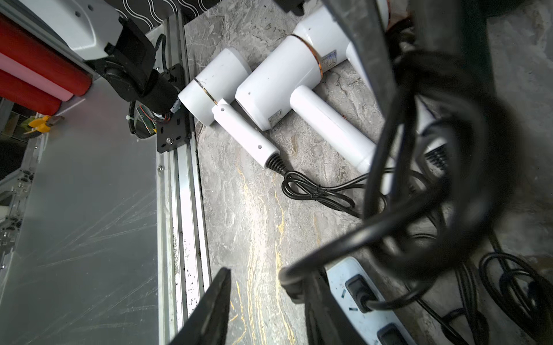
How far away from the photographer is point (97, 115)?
0.486 meters

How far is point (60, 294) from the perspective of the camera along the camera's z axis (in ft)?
1.126

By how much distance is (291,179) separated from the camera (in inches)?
9.97

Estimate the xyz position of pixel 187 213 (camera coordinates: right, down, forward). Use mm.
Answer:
(-129, 67, 311)

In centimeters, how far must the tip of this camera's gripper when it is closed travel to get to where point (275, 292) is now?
16.6

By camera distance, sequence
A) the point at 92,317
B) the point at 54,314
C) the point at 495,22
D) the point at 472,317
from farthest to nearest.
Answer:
the point at 54,314, the point at 92,317, the point at 495,22, the point at 472,317

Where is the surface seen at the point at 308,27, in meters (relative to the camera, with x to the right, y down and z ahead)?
(0.055, -0.176, 0.257)

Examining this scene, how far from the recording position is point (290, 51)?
253 millimetres

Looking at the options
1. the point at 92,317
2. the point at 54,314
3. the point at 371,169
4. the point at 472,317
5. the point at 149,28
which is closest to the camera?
the point at 371,169

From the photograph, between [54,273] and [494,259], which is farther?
[54,273]

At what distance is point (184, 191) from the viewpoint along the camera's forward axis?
12.90 inches

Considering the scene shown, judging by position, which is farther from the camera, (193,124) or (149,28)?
(149,28)

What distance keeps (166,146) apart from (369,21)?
37.1 centimetres

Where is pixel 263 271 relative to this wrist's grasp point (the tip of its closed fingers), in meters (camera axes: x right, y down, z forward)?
(-0.006, 0.072, 0.152)

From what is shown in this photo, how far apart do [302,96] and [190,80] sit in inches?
10.96

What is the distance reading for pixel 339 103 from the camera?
0.285 metres

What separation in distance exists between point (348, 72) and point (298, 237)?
240mm

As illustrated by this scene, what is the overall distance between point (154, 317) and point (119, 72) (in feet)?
1.098

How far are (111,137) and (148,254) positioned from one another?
28.5 centimetres

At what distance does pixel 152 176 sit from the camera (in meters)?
0.359

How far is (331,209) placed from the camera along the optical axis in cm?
24.4

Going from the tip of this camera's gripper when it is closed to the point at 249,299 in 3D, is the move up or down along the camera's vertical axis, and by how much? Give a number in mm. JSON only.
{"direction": "down", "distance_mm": 102}

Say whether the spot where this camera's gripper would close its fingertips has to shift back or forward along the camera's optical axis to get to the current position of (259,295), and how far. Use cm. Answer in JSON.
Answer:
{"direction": "forward", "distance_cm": 14.5}

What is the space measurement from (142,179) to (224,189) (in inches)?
7.13

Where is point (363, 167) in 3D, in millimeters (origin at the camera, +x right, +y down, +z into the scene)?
(109, -2, 222)

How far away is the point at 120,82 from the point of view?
0.295 meters
